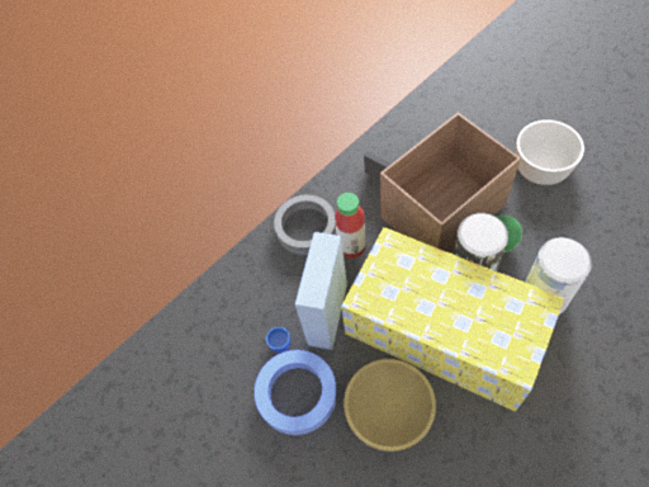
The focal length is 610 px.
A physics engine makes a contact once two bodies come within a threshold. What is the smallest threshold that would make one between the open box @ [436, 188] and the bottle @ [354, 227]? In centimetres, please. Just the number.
4.9
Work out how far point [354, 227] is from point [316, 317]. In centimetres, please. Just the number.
15.9
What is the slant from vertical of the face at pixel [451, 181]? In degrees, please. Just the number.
90
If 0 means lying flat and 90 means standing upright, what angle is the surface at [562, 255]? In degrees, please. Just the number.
0
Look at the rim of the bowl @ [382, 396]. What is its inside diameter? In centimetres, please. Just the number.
11.1
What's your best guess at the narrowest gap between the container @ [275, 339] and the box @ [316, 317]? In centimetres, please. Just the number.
2.6
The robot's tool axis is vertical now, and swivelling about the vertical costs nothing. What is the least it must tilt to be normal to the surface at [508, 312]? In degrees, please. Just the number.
0
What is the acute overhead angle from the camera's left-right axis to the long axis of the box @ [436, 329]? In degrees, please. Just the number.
27
